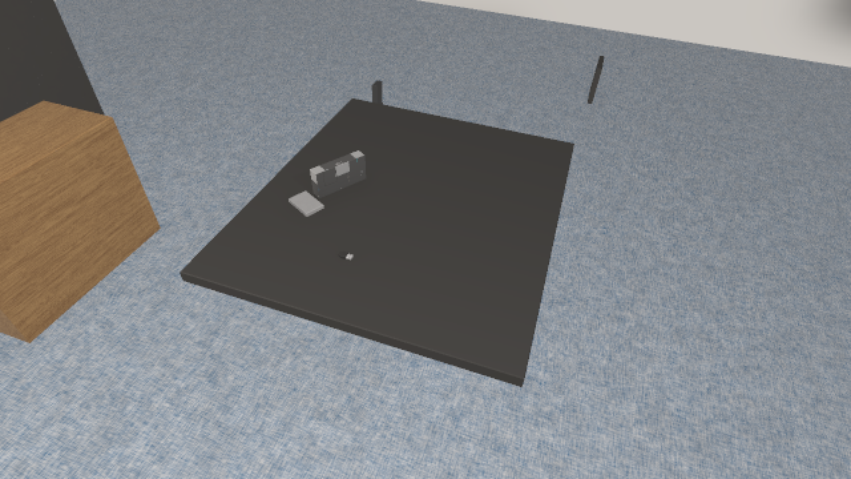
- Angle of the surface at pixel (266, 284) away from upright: 90°
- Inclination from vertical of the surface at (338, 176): 0°
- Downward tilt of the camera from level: 43°
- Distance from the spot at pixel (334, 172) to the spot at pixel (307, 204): 4 in
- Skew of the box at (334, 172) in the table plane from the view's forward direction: 48°
